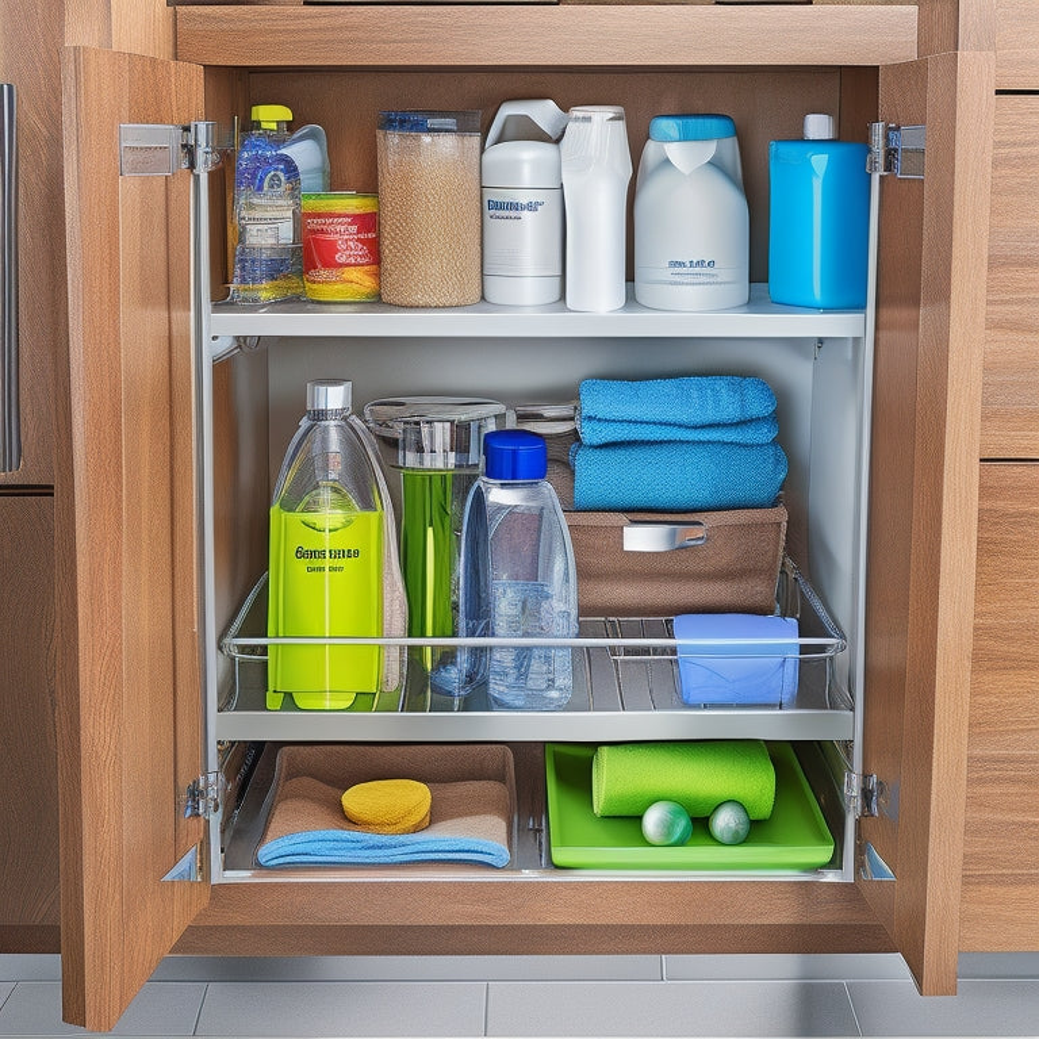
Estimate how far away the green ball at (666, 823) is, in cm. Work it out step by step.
Edge pixels: (640, 823), (692, 823)
Real span ≈ 4.3 cm
Span in pixels = 692 − 640 = 52 px
Focal length ≈ 1440 px
Distance from the camera = focal length × real span ÷ span in pixels = 1440 × 4.3 ÷ 52 = 119.1 cm
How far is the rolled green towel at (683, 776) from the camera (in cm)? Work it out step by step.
Edge pixels: (592, 780), (776, 780)
Real span ≈ 16.0 cm
Span in pixels = 776 − 592 = 184 px
Distance from the camera = focal length × real span ÷ span in pixels = 1440 × 16.0 ÷ 184 = 125.2 cm
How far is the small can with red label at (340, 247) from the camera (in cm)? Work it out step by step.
Edge pixels: (339, 191), (339, 303)
Real span ≈ 9.4 cm
Span in pixels = 303 − 191 = 112 px
Distance from the camera = focal length × real span ÷ span in pixels = 1440 × 9.4 ÷ 112 = 120.9 cm
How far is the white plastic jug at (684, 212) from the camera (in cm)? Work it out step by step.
Edge pixels: (692, 114), (690, 311)
Real span ≈ 16.5 cm
Span in pixels = √((692 − 690)² + (311 − 114)²) = 197 px
Distance from the camera = focal length × real span ÷ span in pixels = 1440 × 16.5 ÷ 197 = 120.6 cm
